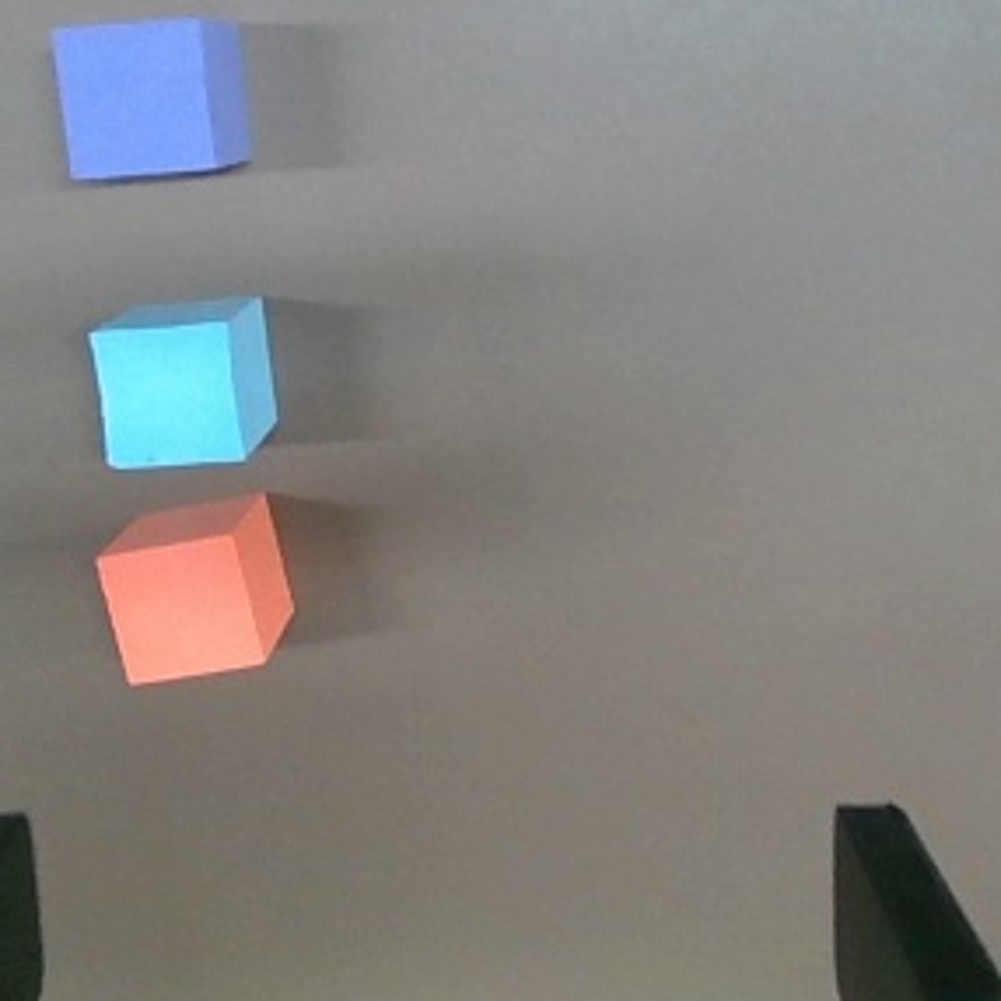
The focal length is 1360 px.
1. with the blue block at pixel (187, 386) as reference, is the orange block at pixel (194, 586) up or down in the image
down
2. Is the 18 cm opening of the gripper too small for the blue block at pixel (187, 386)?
No
